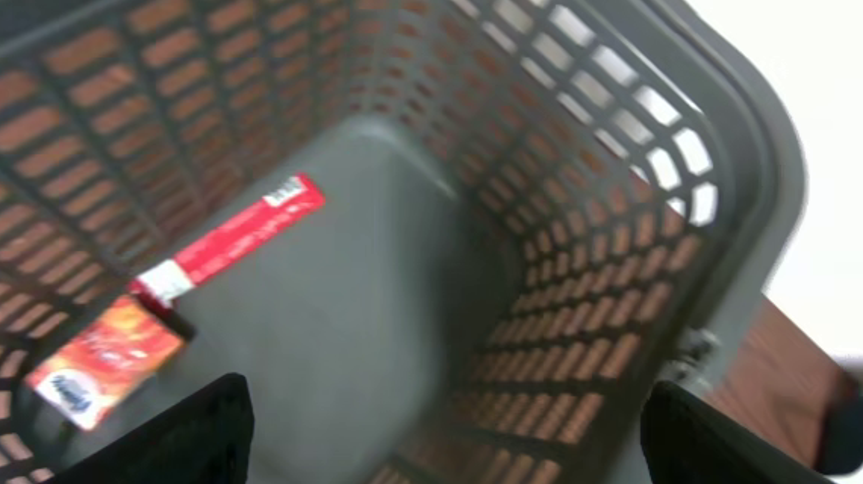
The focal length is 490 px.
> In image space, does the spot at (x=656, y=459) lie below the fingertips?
Yes.
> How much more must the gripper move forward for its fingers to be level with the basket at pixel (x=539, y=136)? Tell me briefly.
0.286 meters along the approach axis.
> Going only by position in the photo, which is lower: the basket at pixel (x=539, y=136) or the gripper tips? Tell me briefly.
The gripper tips are lower in the photo.
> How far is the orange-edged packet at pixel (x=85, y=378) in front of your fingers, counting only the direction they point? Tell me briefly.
0.167 meters along the approach axis.
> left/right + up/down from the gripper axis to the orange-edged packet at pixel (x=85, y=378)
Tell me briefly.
Move 0.233 meters to the left and 0.149 meters down.
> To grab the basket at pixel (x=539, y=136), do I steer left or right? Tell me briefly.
Right, as far as I can tell.
